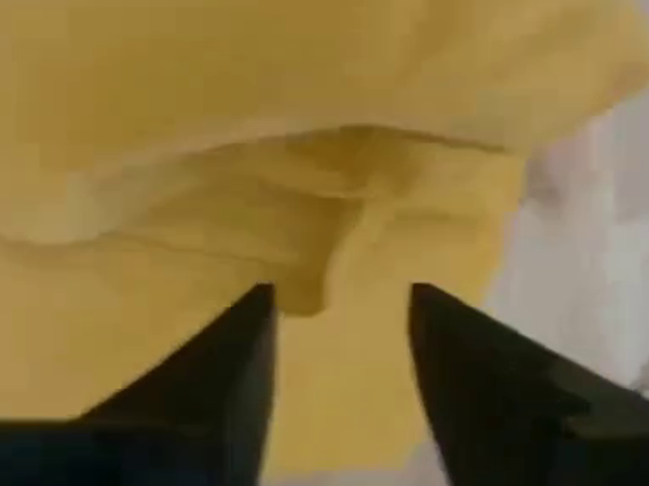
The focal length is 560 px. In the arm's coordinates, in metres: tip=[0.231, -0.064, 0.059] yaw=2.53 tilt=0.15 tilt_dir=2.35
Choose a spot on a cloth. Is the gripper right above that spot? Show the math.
Cloth: at (116, 108)
Going straight down, the gripper lands at: (294, 196)
Offset right in the picture ≈ -0.048 m
Offset up in the picture ≈ 0.028 m
Picture right, in the arm's axes = (cos(yaw), sin(yaw)) = (cos(2.53), sin(2.53)) = (-0.819, 0.574)
Picture up, in the arm's axes = (-sin(yaw), cos(yaw)) = (-0.574, -0.819)
Move = offset right · picture right + offset up · picture up = -0.048 · (-0.819, 0.574) + 0.028 · (-0.574, -0.819) = (0.023, -0.050) m
Target = tip + move = (0.231, -0.064) + (0.023, -0.050) = (0.254, -0.114) m
Length of the move = √(0.023² + (-0.050)²) = 0.055 m
Lined up (within 0.02 m)? 0.055 ≥ 0.02, so no
